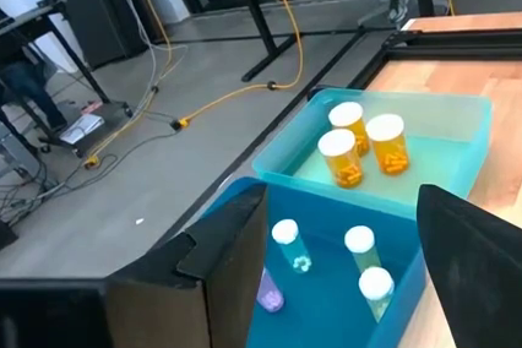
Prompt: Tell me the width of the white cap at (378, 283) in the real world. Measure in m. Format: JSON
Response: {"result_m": 0.027}

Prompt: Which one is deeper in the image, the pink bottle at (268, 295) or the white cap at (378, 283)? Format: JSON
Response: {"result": "pink bottle"}

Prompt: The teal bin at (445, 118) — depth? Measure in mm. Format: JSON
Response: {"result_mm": 512}

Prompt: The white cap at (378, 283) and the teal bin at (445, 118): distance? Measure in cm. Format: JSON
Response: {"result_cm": 26.4}

